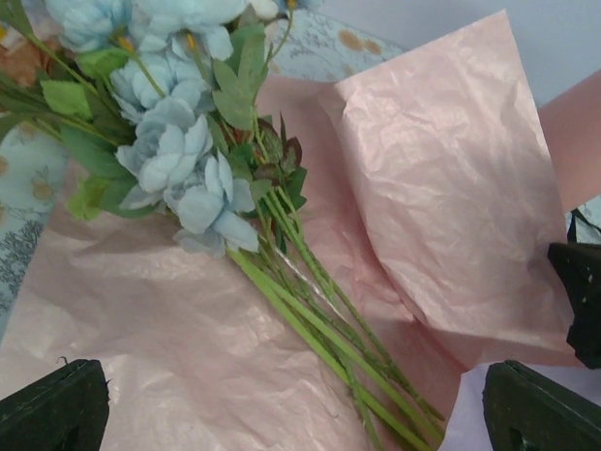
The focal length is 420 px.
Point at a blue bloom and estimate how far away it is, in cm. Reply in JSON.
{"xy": [165, 152], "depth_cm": 25.0}
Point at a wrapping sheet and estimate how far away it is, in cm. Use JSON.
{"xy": [434, 215], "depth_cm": 35.1}
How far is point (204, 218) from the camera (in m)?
0.26
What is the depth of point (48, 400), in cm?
7.4
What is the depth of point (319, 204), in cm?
41.9
